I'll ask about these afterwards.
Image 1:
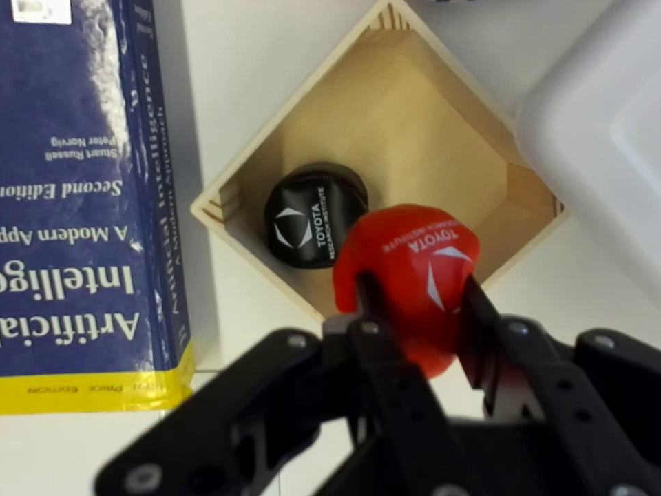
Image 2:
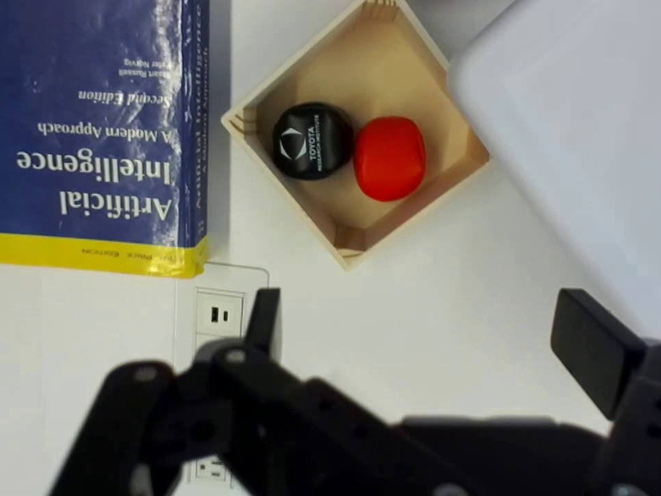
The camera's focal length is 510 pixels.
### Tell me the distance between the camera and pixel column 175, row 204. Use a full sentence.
The range from the camera to pixel column 175, row 204 is 345mm.

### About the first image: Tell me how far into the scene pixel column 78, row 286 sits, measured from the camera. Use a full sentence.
The distance from the camera to pixel column 78, row 286 comes out to 256mm.

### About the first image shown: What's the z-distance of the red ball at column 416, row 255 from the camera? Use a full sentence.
The range from the camera to the red ball at column 416, row 255 is 153mm.

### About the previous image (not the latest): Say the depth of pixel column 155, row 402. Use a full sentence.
The distance between the lens and pixel column 155, row 402 is 272mm.

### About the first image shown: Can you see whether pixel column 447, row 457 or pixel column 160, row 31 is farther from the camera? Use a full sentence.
Between pixel column 447, row 457 and pixel column 160, row 31, the object deeper in the scene is pixel column 160, row 31.

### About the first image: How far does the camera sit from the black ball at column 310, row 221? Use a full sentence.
Looking through the camera, the black ball at column 310, row 221 is about 235mm away.

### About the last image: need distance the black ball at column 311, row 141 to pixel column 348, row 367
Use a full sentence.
The direct distance between the black ball at column 311, row 141 and pixel column 348, row 367 works out to 195mm.

